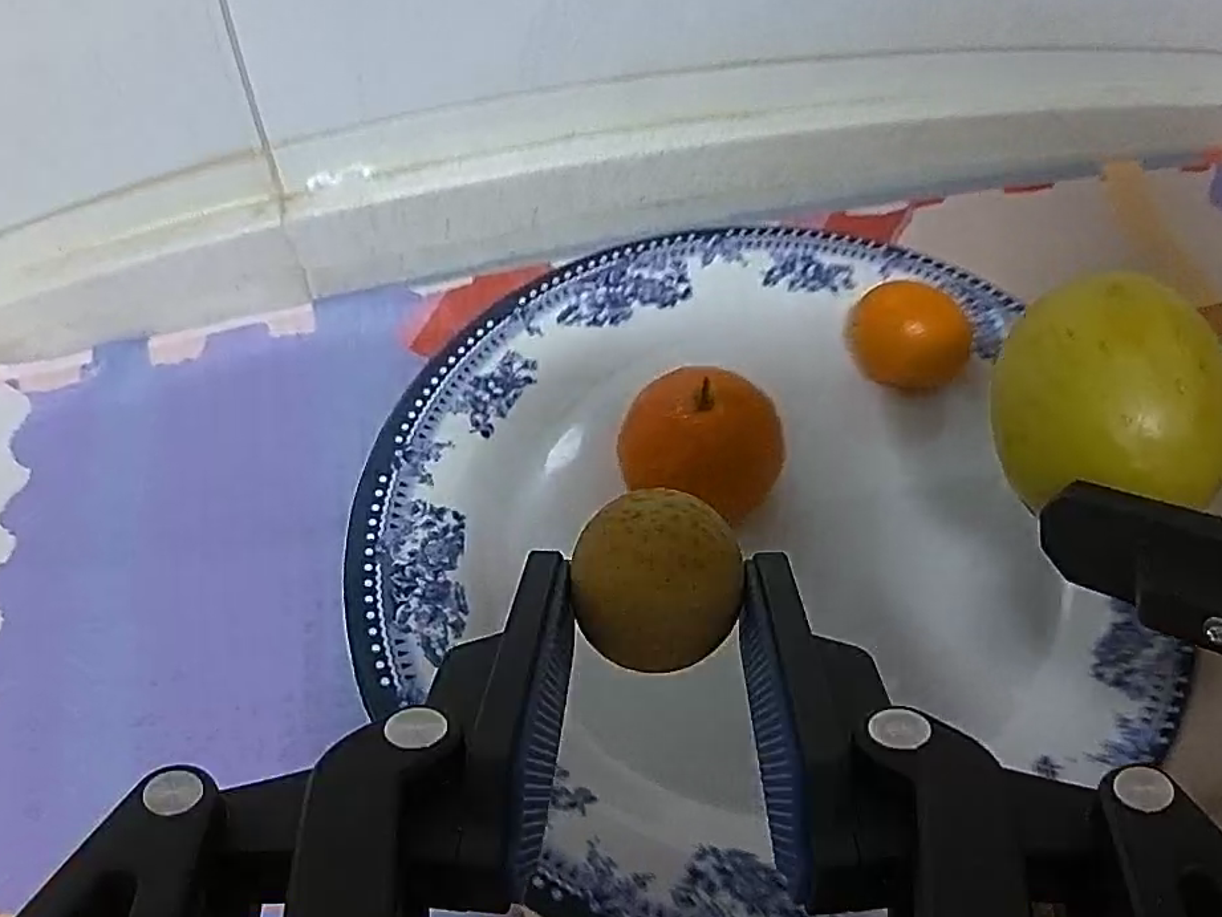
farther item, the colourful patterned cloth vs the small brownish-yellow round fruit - the colourful patterned cloth
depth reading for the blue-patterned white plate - 19.6 centimeters
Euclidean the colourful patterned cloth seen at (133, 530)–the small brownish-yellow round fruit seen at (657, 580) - 18.5 centimeters
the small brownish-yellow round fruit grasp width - 2.4 centimeters
